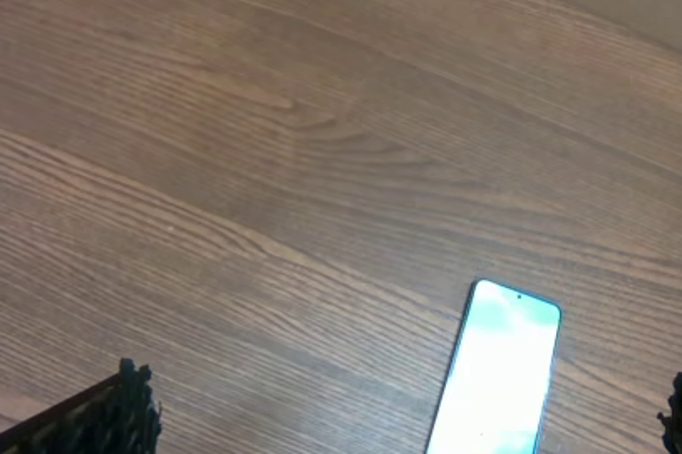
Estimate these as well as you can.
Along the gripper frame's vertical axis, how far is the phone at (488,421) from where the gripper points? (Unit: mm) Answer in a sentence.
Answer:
Go 241 millimeters down.
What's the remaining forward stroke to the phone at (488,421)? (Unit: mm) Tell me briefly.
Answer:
Something like 218 millimeters.
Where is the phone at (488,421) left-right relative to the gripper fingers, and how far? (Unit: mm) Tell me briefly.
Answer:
About 52 millimeters to the right, I think.
